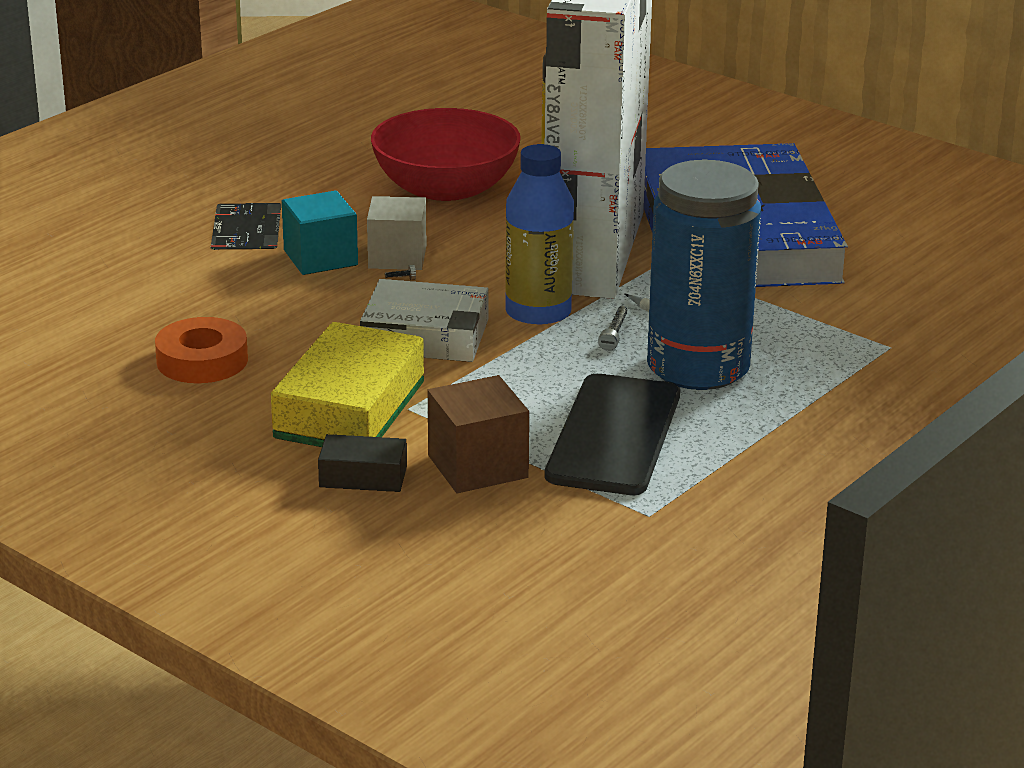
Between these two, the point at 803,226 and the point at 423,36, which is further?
the point at 423,36

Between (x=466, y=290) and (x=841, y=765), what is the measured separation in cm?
74.7

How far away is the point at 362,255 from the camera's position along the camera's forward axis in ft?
5.958

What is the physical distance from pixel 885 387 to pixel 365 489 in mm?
398

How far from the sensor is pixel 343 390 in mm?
1552

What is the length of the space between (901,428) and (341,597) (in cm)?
43.5

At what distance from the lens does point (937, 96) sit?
201.0 cm

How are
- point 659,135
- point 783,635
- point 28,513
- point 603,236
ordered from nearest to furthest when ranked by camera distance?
point 783,635, point 28,513, point 603,236, point 659,135

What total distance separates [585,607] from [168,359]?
1.343 feet

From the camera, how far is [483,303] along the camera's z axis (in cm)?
169.0

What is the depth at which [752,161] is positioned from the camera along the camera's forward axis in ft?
6.238

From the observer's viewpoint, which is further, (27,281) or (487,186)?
(487,186)

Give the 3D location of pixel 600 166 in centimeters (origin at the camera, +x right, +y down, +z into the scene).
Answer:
(6.7, -16.4, 169.8)

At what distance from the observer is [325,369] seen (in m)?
1.577

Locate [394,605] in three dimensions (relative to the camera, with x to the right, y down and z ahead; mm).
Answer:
(-73, 138, 1396)

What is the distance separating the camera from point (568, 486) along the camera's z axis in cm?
151.4

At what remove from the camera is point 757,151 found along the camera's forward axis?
6.298ft
